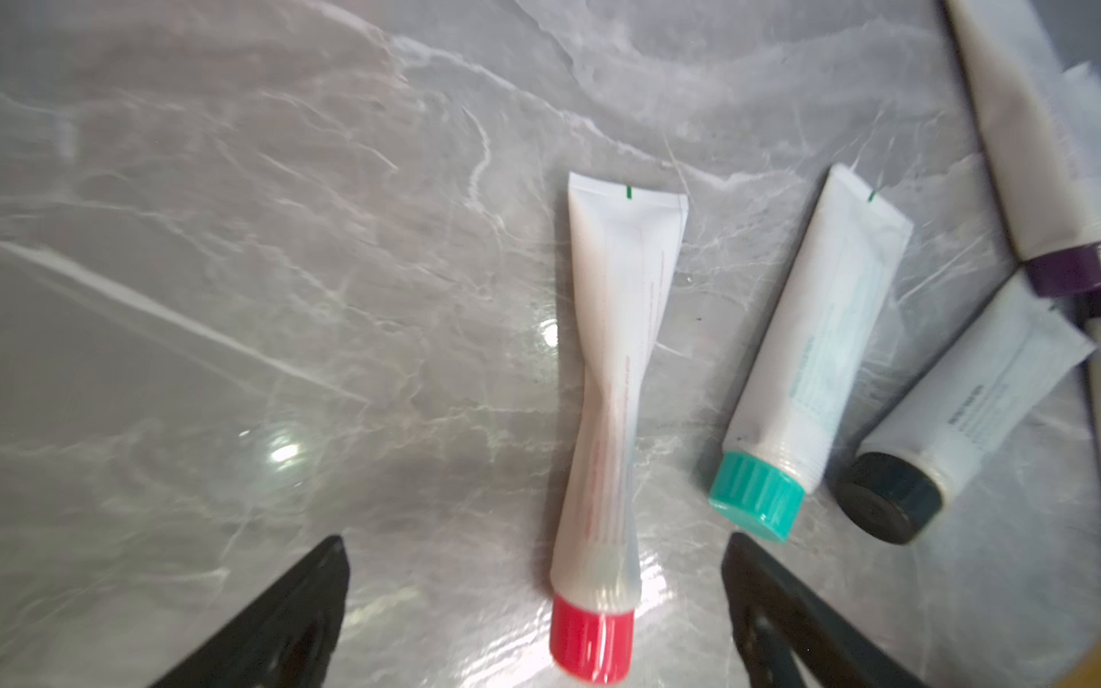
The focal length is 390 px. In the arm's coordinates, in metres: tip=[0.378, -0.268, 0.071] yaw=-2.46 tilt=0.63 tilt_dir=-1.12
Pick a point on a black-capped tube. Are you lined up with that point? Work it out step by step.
Black-capped tube: pixel (964, 411)
Where the gripper would land if lowered vertically: (518, 499)
Gap right in the picture ≈ 0.183 m
Gap up in the picture ≈ 0.030 m
Picture right, in the arm's axes = (cos(yaw), sin(yaw)) = (cos(-2.46), sin(-2.46)) = (-0.777, -0.630)
Picture up, in the arm's axes = (-sin(yaw), cos(yaw)) = (0.630, -0.777)
Move = gap right × picture right + gap up × picture up = 0.183 × (-0.777, -0.630) + 0.030 × (0.630, -0.777) = (-0.123, -0.139) m
Target = tip + move = (0.378, -0.268) + (-0.123, -0.139) = (0.255, -0.407) m
Length of the move = √((-0.123)² + (-0.139)²) = 0.186 m
Lined up (within 0.02 m)? 0.186 ≥ 0.02, so no
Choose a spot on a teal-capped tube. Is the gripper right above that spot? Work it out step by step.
Teal-capped tube: pixel (815, 333)
Where the gripper would land if lowered vertically: (518, 499)
Gap right in the picture ≈ 0.121 m
Gap up in the picture ≈ 0.060 m
Picture right, in the arm's axes = (cos(yaw), sin(yaw)) = (cos(-2.46), sin(-2.46)) = (-0.777, -0.630)
Picture up, in the arm's axes = (-sin(yaw), cos(yaw)) = (0.630, -0.777)
Move = gap right × picture right + gap up × picture up = 0.121 × (-0.777, -0.630) + 0.060 × (0.630, -0.777) = (-0.056, -0.123) m
Target = tip + move = (0.378, -0.268) + (-0.056, -0.123) = (0.322, -0.391) m
Length of the move = √((-0.056)² + (-0.123)²) = 0.135 m
Lined up (within 0.02 m)? 0.135 ≥ 0.02, so no
